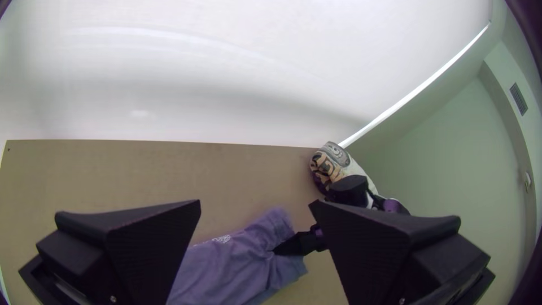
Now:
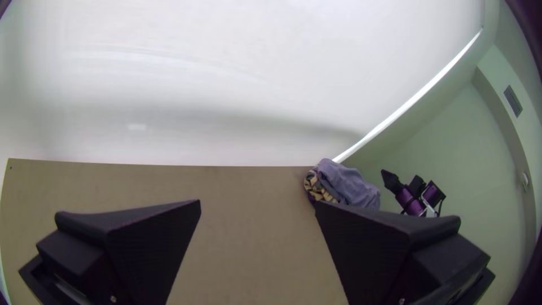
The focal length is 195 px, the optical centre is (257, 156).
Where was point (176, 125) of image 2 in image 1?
[179, 100]
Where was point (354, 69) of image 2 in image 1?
[361, 51]
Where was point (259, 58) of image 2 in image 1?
[267, 33]
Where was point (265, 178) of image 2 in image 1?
[269, 158]
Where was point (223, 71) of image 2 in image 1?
[230, 45]
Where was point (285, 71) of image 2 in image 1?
[292, 48]
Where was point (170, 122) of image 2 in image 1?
[173, 98]
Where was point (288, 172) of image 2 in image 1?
[292, 154]
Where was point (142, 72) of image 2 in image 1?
[146, 44]
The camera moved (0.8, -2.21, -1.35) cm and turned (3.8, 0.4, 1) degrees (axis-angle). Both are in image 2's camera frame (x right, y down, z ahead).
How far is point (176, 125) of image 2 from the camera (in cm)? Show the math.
Match in image 1: (179, 100)
Lens distortion: too large to triangulate
Depth ≈ 41.3 cm
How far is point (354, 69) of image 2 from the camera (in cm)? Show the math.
Match in image 1: (361, 51)
Lens distortion: too large to triangulate
Depth ≈ 44.6 cm
